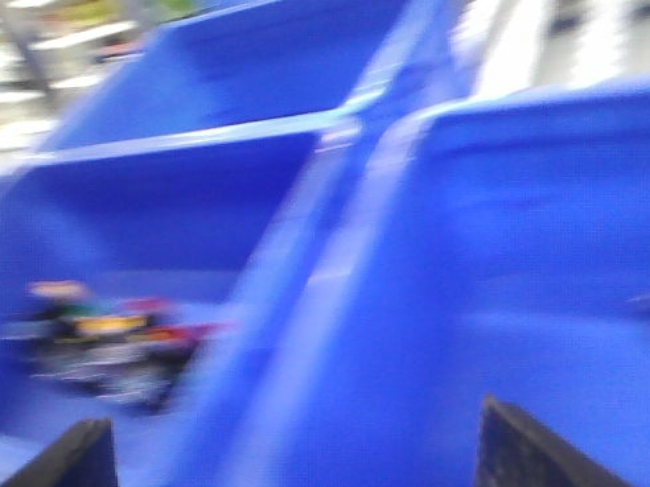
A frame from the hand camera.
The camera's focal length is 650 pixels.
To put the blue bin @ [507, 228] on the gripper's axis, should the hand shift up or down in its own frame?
down
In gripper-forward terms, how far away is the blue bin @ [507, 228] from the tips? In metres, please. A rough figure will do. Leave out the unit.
0.38
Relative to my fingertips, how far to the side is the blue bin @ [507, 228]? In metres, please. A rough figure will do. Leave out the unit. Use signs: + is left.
-0.16
